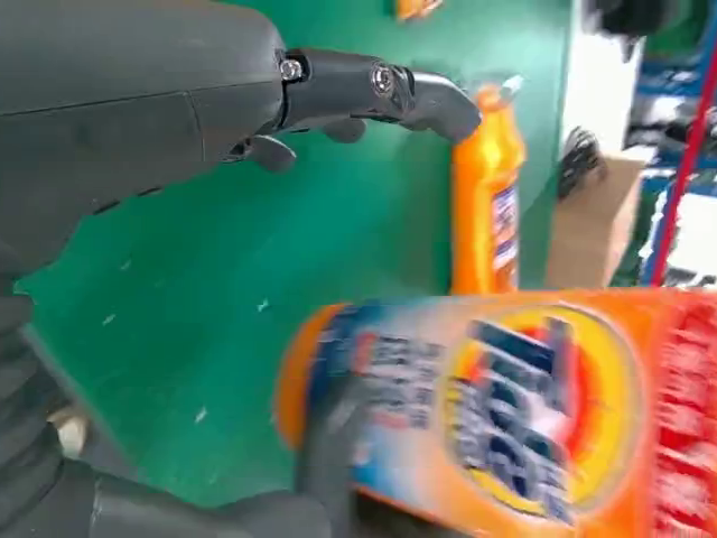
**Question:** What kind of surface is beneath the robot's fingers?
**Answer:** It is a plain green surface with a few small pale marks or scraps on it.

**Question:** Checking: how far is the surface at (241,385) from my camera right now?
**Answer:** About 33.0 cm

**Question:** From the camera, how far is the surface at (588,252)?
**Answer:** About 70.3 cm

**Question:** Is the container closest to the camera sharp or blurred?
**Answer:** Blurred

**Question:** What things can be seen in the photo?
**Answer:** Dark robot fingers, orange bottle, large orange labelled container, green surface, cardboard box, black cable, red pole

